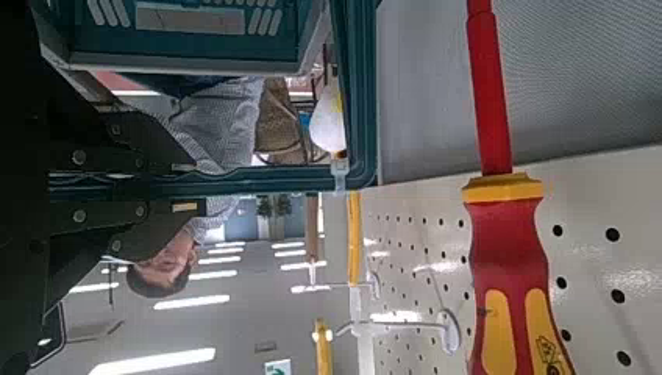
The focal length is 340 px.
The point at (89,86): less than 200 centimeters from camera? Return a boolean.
True
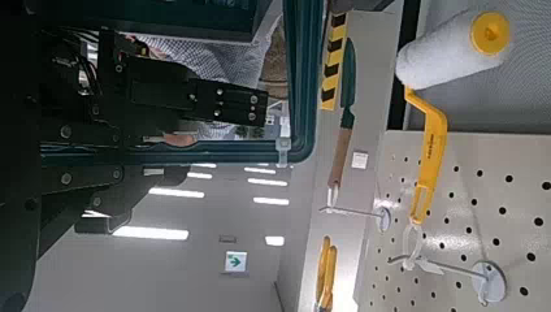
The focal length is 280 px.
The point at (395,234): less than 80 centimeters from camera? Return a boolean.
True
